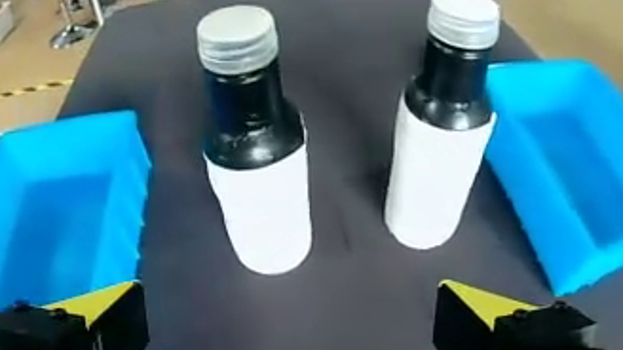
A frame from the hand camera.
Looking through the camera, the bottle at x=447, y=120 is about 22.7 cm away.
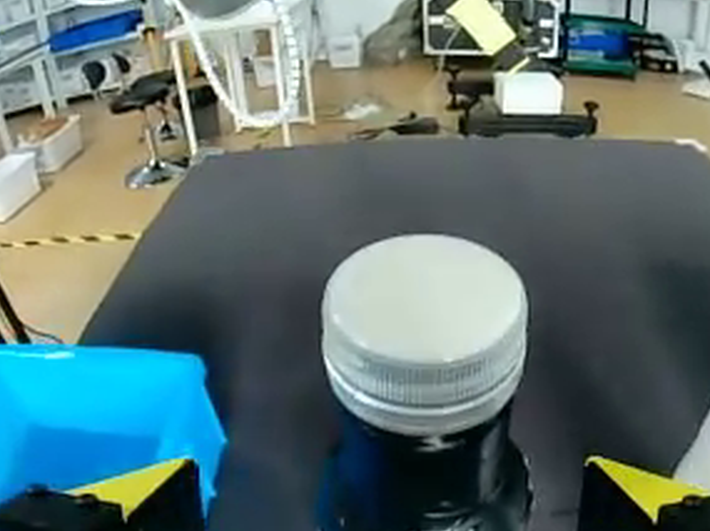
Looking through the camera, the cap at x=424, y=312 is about 9.1 cm away.
